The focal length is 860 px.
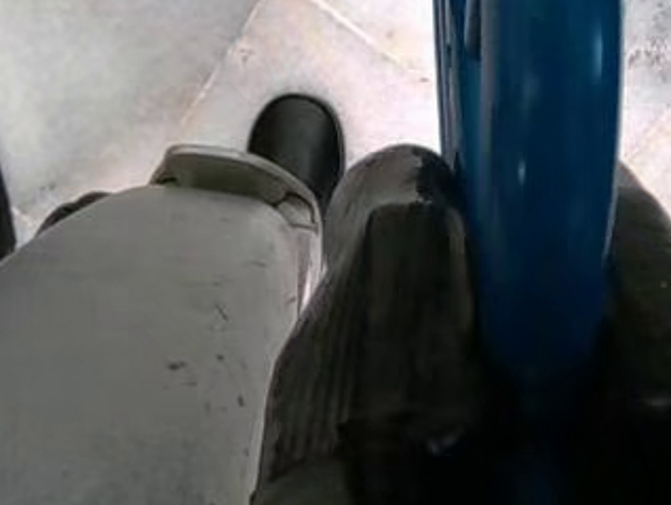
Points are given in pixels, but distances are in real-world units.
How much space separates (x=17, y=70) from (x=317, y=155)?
8.72 inches

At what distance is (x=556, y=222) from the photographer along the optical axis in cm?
6.0

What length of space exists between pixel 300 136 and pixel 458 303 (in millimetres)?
529

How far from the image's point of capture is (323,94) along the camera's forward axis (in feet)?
1.98

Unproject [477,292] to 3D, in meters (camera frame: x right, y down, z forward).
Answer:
(0.011, 0.003, 0.065)

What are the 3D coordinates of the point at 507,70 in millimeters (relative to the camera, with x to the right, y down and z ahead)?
(12, -13, 60)

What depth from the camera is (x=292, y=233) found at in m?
0.32

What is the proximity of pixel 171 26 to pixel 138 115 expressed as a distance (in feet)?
0.22

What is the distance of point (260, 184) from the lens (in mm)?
334

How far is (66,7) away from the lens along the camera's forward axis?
60.6 cm

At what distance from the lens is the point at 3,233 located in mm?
622

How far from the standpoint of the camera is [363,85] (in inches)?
23.59

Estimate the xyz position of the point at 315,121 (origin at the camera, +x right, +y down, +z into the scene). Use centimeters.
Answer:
(-1.3, -9.1, 59.5)

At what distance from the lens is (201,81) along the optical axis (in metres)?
0.61

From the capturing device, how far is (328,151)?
59.7 centimetres
